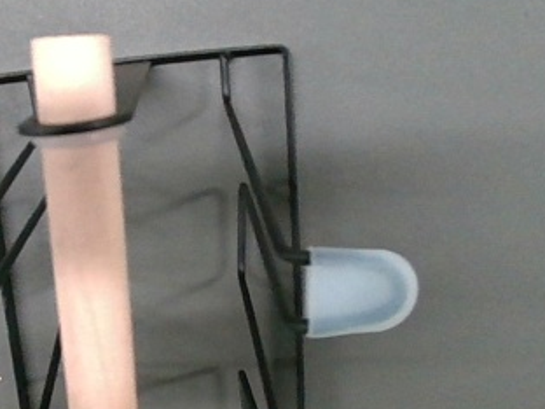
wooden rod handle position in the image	(93, 357)
